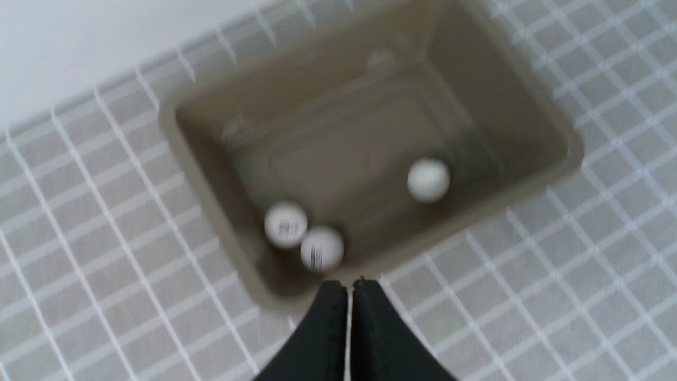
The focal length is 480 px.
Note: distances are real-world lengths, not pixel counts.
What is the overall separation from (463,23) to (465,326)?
27.8cm

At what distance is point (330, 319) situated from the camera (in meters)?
0.094

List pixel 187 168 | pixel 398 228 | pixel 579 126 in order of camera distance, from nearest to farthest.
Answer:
pixel 187 168 < pixel 398 228 < pixel 579 126

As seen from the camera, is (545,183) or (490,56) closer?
(545,183)

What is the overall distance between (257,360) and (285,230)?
4.66 inches

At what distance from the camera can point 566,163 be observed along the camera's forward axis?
393 mm

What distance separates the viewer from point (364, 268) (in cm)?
37.5

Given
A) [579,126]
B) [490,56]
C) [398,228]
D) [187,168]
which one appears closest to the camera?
[187,168]

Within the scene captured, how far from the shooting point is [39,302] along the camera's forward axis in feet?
1.430

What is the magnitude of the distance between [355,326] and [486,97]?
396mm

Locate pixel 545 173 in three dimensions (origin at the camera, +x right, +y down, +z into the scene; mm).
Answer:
(167, -18, 391)

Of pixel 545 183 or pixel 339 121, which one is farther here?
pixel 339 121

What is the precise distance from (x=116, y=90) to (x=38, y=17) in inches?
4.62

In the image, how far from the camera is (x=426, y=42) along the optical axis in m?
0.497

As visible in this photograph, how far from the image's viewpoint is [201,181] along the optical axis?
1.235 feet

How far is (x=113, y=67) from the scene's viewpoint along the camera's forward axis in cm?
48.4

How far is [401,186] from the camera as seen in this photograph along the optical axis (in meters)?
0.473

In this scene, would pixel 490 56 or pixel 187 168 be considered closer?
pixel 187 168

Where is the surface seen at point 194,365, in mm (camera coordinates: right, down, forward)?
(-130, 150, 427)

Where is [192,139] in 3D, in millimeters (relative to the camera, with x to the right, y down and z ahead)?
(-125, -48, 405)

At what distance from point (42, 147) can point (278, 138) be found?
9.11 inches

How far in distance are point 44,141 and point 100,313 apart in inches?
7.12

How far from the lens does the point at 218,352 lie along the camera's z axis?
43.0 centimetres
